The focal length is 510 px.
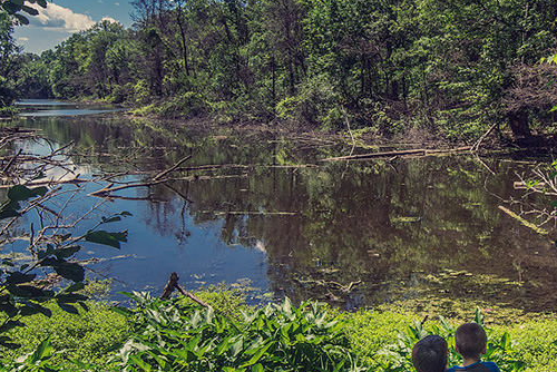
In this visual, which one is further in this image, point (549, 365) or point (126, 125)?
point (126, 125)

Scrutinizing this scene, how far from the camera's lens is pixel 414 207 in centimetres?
1524

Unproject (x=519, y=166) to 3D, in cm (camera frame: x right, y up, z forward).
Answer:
(967, 78, 2016)

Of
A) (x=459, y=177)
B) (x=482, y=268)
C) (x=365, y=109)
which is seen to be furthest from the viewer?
(x=365, y=109)

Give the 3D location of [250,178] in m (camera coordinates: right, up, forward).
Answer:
(-1.08, 0.27, 19.89)

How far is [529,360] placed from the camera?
5878 mm

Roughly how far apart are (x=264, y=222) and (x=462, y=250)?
5.27 metres

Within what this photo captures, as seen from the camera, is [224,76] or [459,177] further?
[224,76]

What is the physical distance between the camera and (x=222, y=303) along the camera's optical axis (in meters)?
8.53

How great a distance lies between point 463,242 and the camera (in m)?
11.9

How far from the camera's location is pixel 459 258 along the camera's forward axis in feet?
35.7

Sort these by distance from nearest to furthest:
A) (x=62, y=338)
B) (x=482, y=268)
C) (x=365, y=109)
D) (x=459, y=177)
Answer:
(x=62, y=338) < (x=482, y=268) < (x=459, y=177) < (x=365, y=109)

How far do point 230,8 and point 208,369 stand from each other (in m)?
49.0

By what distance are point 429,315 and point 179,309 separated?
3981 millimetres

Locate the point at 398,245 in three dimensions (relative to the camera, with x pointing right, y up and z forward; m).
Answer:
(2.81, -1.40, 11.86)

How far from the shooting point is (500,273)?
9939 millimetres

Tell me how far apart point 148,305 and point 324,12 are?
29845 mm

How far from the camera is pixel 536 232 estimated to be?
40.9ft

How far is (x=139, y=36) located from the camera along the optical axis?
6286 cm

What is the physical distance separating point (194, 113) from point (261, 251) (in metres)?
37.3

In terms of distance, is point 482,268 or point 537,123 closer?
point 482,268

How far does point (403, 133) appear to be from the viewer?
28.5 metres

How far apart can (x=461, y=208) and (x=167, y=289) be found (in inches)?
413
